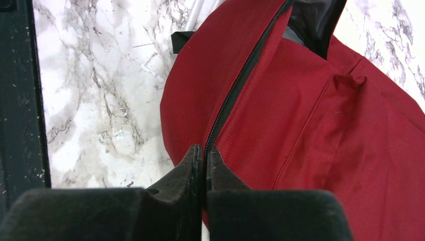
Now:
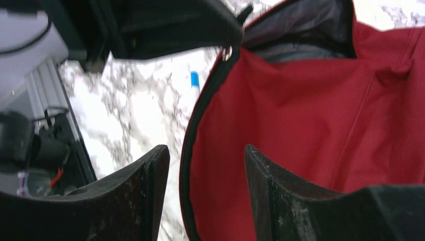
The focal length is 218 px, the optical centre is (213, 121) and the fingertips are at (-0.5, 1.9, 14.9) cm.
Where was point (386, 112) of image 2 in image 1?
[337, 108]
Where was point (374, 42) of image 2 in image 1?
[334, 51]
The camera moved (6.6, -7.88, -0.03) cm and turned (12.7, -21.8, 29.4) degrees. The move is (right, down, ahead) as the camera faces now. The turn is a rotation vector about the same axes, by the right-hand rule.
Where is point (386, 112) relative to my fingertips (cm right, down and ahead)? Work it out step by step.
In image 1: (337, 108)
Lens distortion: small
Corrected for the turn = (337, 108) rotated by (-12.7, 21.8, -29.4) degrees = (455, 54)
Shift in x = 455 - 386 = 69 px
Pixels from centre = 455 - 213 = 242 px
Depth = (focal length * move right - pixels from centre * move ahead) / shift = (218 * 6.6 - 242 * (-0.03)) / 69 = (1438.8 - (-7.26)) / 69 = 1446.06 / 69 = 21.0 cm
Right of the camera ≈ 16.9 cm
Down from the camera ≈ -0.9 cm
From the fingertips = (right, down, depth) - fingertips = (16.9, -0.9, 21.0) - (-0.5, 1.9, 14.9) = (17.4, -2.8, 6.1) cm
Between the fingers? no
